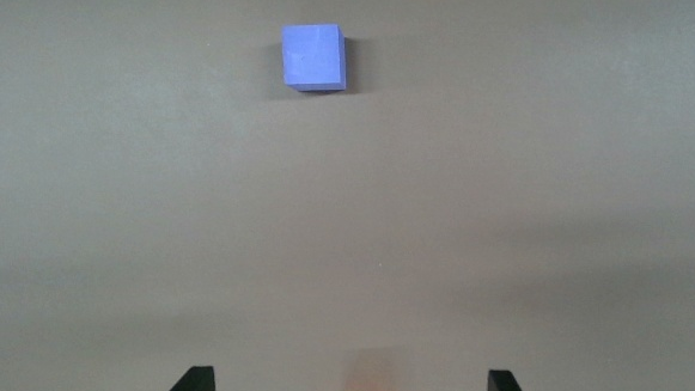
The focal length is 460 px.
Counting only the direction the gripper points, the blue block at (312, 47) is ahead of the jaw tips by 34 cm.
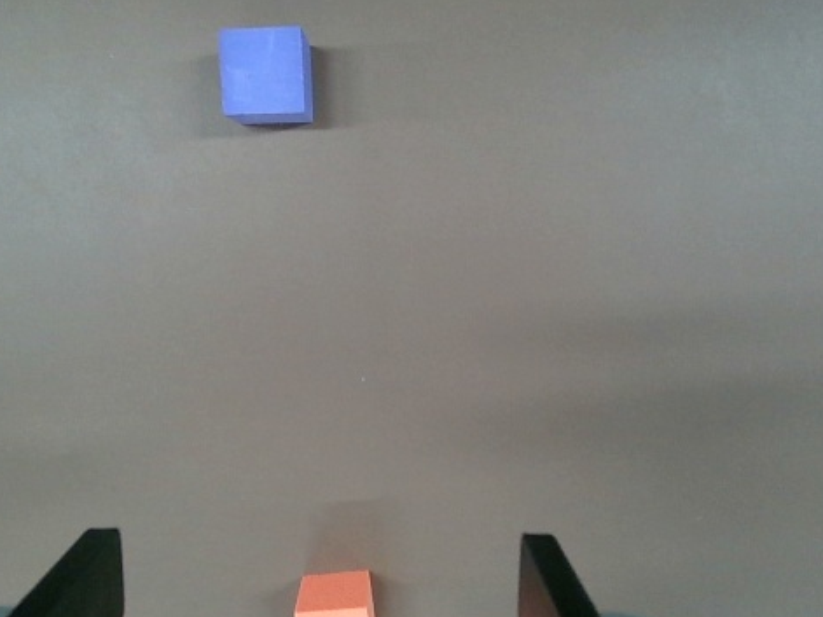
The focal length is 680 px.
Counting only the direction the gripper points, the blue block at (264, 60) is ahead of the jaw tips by 34 cm.
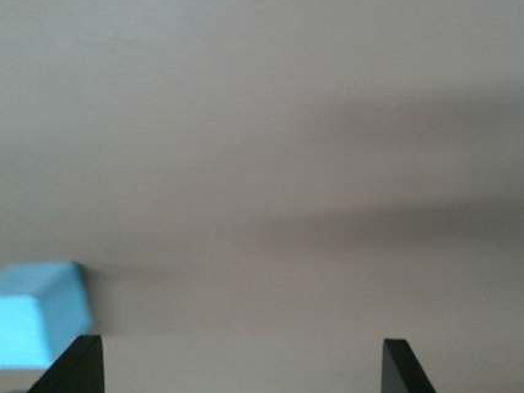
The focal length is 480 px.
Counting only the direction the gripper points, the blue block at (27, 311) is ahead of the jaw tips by 17 cm.
